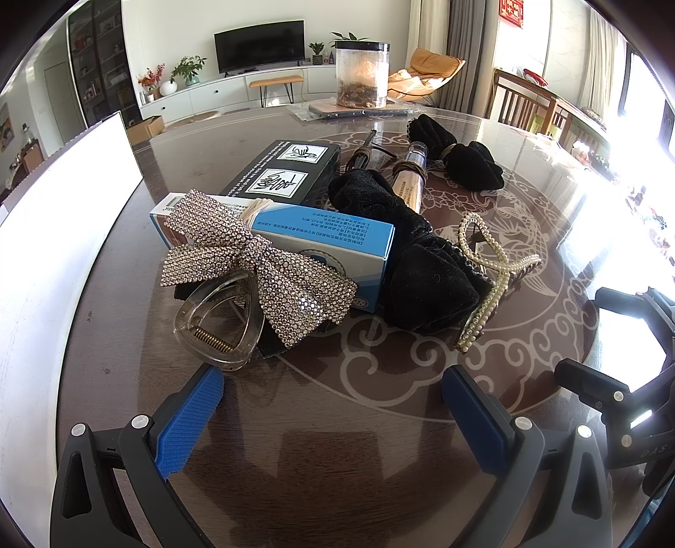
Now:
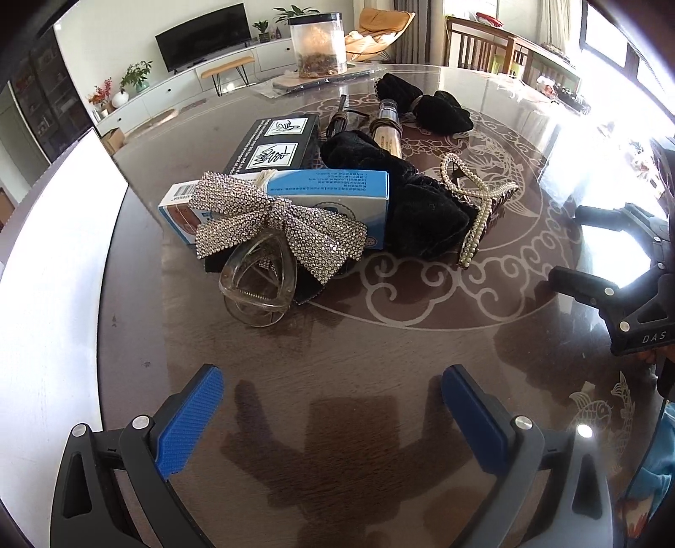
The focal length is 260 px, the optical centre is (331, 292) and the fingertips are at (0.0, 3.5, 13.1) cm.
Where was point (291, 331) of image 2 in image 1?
[256, 381]
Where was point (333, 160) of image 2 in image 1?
[338, 200]
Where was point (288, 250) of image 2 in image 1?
[257, 298]
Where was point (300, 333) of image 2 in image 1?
[262, 388]
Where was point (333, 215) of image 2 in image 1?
[319, 266]
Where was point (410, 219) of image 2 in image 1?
[409, 288]
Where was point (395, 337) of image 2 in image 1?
[364, 417]
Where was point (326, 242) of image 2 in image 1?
[301, 299]
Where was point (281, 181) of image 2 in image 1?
[272, 215]
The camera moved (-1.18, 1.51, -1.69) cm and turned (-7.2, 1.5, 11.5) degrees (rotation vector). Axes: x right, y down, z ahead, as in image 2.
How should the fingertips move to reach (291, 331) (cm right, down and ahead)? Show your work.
In image 1: (256, 381)
Lens distortion: too large to triangulate
Depth: about 13.4 cm
Right of the camera = (x - centre x) * depth / focal length = (291 - 331) * 13.4 / 260 = -2.1 cm
Down from the camera = (y - centre y) * depth / focal length = (331 - 292) * 13.4 / 260 = 2.0 cm
From the fingertips = (right, down, depth) - fingertips = (-2.1, 2.0, 13.4) - (0.0, 3.5, 13.1) = (-2.1, -1.5, 0.3) cm
Would closing now pinch that exact spot? maybe
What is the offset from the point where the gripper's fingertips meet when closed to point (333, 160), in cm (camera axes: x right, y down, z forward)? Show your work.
In image 1: (338, 200)
Lens distortion: small
With the camera's turn undone = (338, 200) rotated by (7.2, -1.5, -11.5) degrees = (309, 163)
Parallax in x = 309 - 333 = -24 px
Pixels from centre = 309 - 331 = -22 px
Depth = (focal length * move right - pixels from centre * move ahead) / parallax = (260 * (-1.18) - (-22) * (-1.69)) / (-24) = (-306.8 - 37.18) / (-24) = -343.98 / (-24) = 14.3 cm
Right of the camera: about 0.1 cm
Down from the camera: about -8.0 cm
From the fingertips = (right, down, depth) - fingertips = (0.1, -8.0, 14.3) - (0.0, 3.5, 13.1) = (0.1, -11.5, 1.2) cm
Would closing now pinch that exact spot? no
